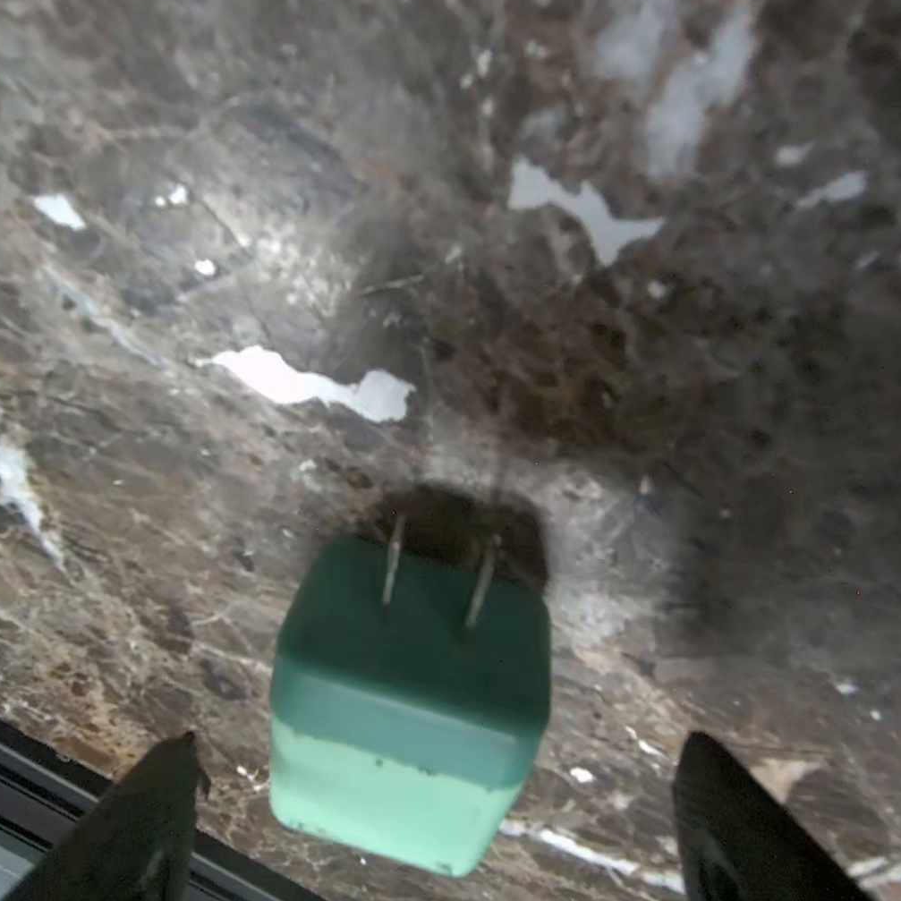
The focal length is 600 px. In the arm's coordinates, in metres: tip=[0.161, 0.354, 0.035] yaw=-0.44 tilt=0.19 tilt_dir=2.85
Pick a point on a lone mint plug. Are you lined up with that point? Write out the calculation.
Lone mint plug: at (411, 669)
Spot straight below the gripper: (428, 760)
Error right in the image: about -0.002 m
Error up in the image: about 0.019 m
Image right, in the arm's axes = (cos(yaw), sin(yaw)) = (cos(-0.44), sin(-0.44)) = (0.905, -0.426)
Image up, in the arm's axes = (-sin(yaw), cos(yaw)) = (0.426, 0.905)
Move = error right * image right + error up * image up = -0.002 * (0.905, -0.426) + 0.019 * (0.426, 0.905) = (0.006, 0.018) m
New position = tip + move = (0.161, 0.354) + (0.006, 0.018) = (0.167, 0.372) m
Distance to move = sqrt(0.006^2 + 0.018^2) = 0.019 m
Lined up (within 0.02 m)? 0.019 < 0.02, so yes
